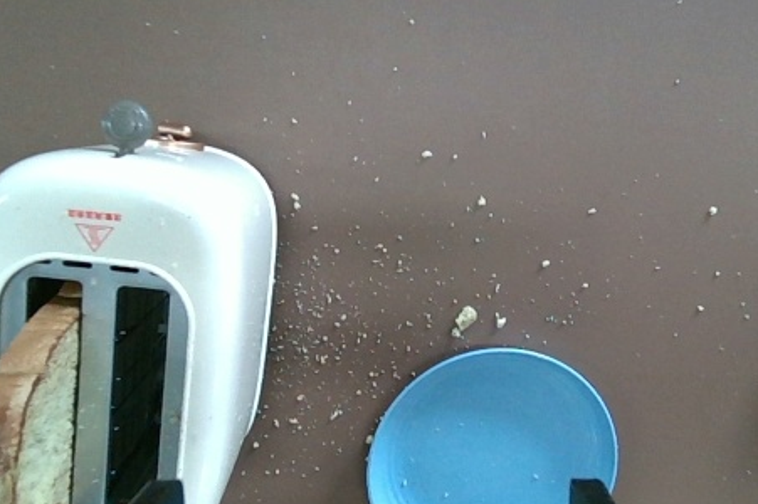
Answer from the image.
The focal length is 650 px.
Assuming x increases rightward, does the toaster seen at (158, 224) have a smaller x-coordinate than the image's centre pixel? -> yes
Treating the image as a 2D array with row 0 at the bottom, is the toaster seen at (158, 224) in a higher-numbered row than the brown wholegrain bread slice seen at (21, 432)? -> yes
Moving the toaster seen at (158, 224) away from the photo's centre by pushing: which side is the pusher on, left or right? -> right
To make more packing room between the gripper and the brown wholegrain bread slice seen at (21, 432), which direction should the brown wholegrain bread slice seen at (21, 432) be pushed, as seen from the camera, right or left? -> left
